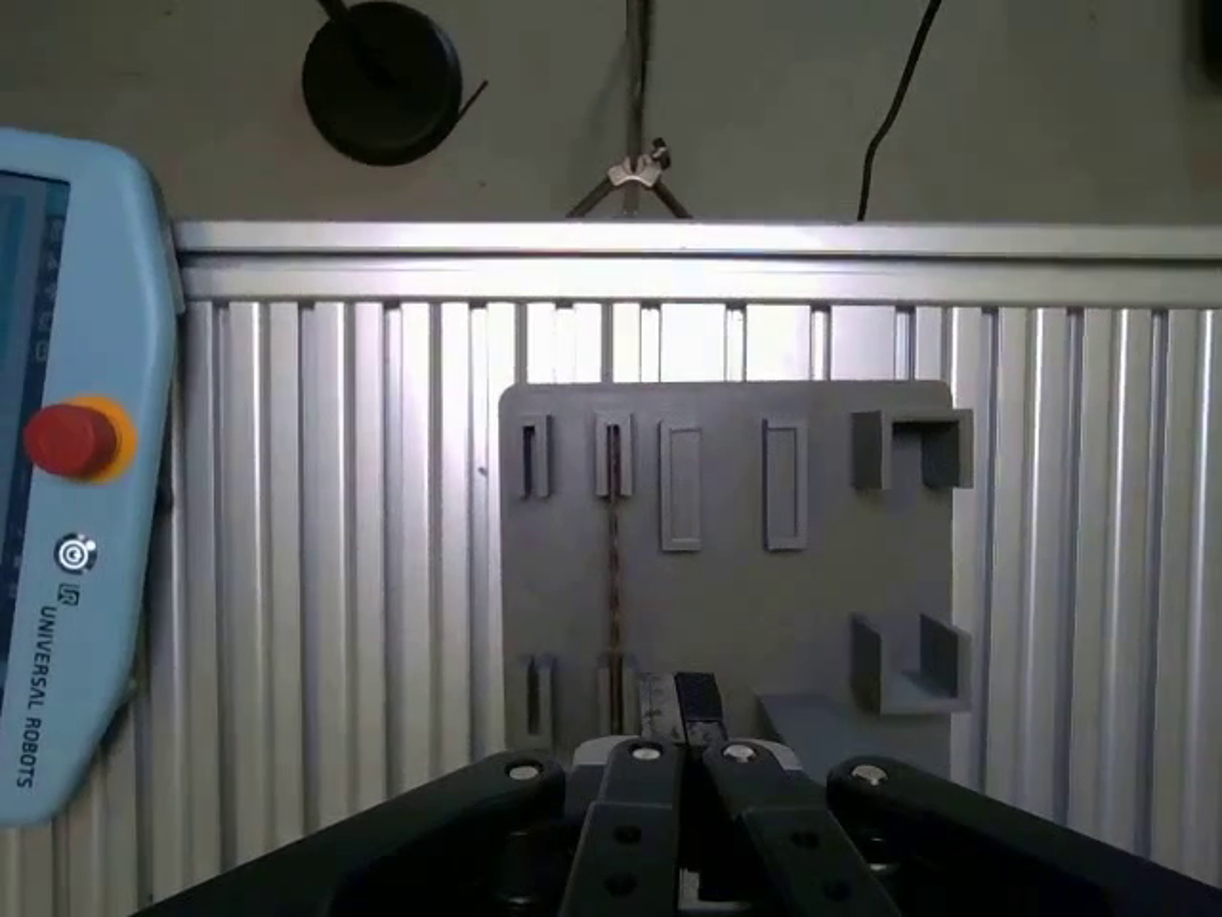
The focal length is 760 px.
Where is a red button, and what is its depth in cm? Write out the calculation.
Position in the image: (69, 438)
Edge pixels: (70, 405), (70, 476)
Size in pixels = 476 - 405 = 71 px
True size ≈ 2.8 cm
Distance from the camera = focal length * true size / size in pixels = 760 * 2.8 / 71 = 30.0 cm
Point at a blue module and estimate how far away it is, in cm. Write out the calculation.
Position in the image: (90, 297)
Edge pixels: (90, 144), (90, 759)
Size in pixels = 759 - 144 = 615 px
True size ≈ 26.2 cm
Distance from the camera = focal length * true size / size in pixels = 760 * 26.2 / 615 = 32.4 cm
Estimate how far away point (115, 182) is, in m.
0.31
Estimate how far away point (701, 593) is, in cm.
34.4
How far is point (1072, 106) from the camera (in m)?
1.12
